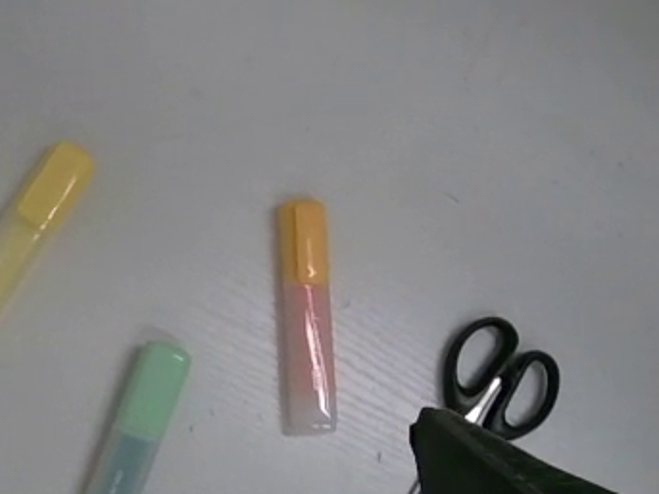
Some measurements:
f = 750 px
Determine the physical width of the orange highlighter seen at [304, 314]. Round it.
around 0.03 m
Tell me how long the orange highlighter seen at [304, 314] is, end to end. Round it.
around 0.12 m
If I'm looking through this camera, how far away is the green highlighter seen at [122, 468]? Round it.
around 0.34 m
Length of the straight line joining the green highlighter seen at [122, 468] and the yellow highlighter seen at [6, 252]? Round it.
around 0.11 m
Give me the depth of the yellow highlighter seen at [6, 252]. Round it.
around 0.34 m
